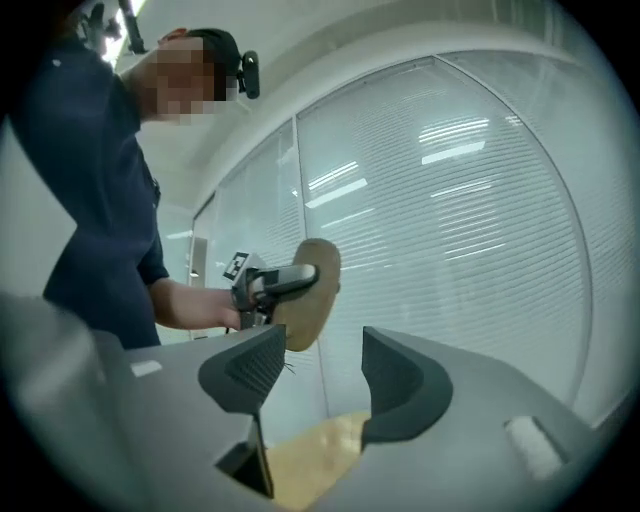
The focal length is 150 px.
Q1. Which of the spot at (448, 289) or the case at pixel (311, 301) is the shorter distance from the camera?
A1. The case at pixel (311, 301)

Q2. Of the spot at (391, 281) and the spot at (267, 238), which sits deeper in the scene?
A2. The spot at (267, 238)

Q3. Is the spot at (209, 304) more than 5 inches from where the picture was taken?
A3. Yes

